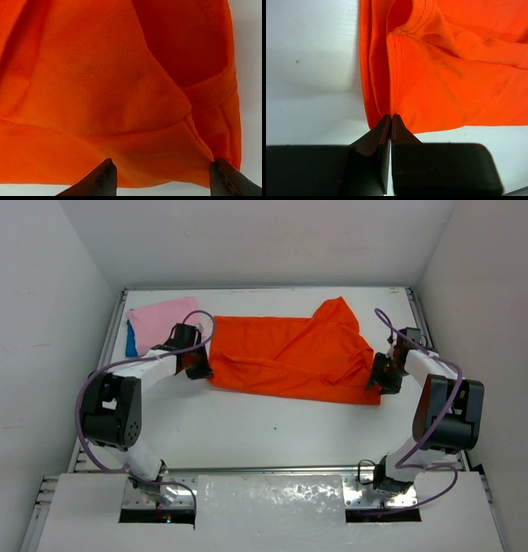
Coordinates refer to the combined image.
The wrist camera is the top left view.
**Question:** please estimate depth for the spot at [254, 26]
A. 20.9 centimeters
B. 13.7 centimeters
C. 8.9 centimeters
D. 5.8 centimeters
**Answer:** B. 13.7 centimeters

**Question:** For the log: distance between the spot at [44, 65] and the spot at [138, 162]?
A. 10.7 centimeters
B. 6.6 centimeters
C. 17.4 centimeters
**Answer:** B. 6.6 centimeters

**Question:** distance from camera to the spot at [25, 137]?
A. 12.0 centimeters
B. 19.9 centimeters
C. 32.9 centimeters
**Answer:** B. 19.9 centimeters

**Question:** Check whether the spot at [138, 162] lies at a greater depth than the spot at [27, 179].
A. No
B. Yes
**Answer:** A. No

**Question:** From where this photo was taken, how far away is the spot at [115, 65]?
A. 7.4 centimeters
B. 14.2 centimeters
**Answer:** B. 14.2 centimeters

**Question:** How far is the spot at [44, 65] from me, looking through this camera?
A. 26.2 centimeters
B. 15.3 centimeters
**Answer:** B. 15.3 centimeters

